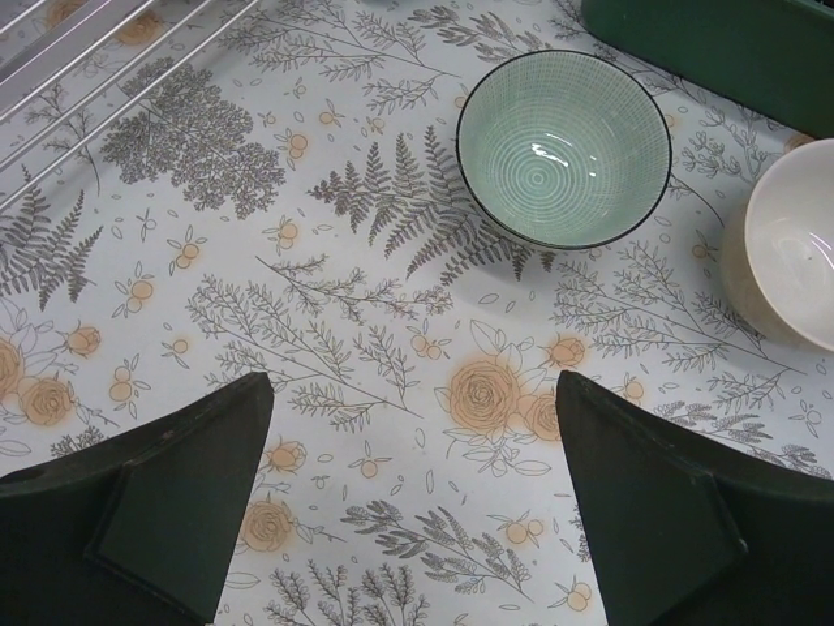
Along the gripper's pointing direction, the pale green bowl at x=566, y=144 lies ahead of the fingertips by 19.4 centimeters.
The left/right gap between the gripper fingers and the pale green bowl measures 8.9 centimeters right.
